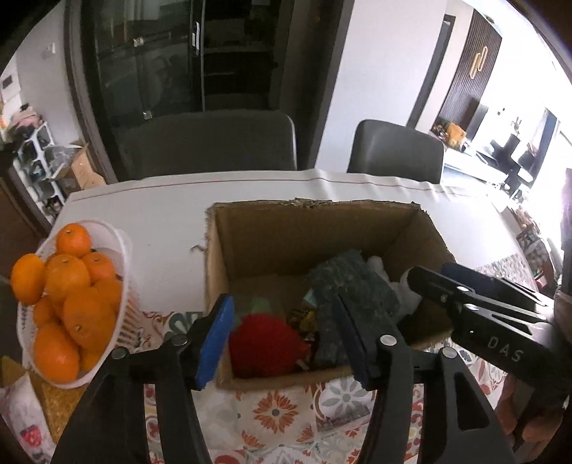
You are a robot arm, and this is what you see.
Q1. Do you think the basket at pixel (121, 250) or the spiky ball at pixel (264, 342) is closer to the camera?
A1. Going with the spiky ball.

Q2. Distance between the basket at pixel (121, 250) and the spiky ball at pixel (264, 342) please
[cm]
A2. Just about 20.9cm.

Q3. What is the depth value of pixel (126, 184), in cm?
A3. That's 39.7cm.

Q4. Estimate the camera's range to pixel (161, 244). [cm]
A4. It's roughly 32.4cm from the lens.

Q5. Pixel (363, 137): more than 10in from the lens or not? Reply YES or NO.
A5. YES

